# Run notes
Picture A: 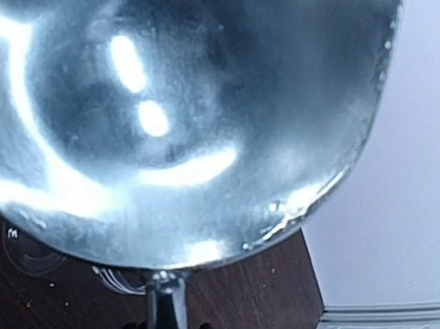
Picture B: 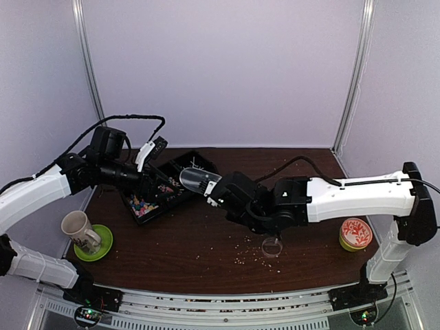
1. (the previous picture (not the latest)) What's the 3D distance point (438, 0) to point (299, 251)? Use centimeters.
45.2 cm.
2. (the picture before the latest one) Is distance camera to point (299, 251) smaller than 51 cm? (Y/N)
N.
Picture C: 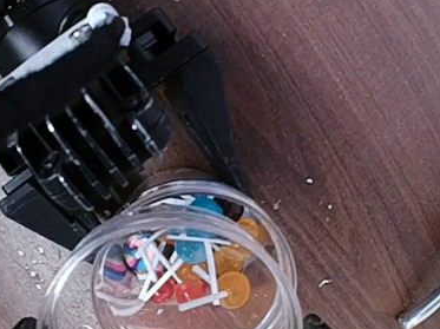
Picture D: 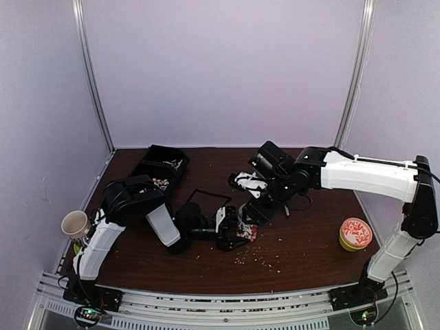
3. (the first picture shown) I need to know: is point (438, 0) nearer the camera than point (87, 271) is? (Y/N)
N.
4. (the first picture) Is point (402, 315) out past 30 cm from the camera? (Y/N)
Y.
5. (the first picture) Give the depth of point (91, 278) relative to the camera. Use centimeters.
31.4 cm.
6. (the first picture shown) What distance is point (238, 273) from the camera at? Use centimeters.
50.5 cm.
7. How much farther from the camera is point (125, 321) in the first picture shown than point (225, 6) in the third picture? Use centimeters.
10.9 cm.
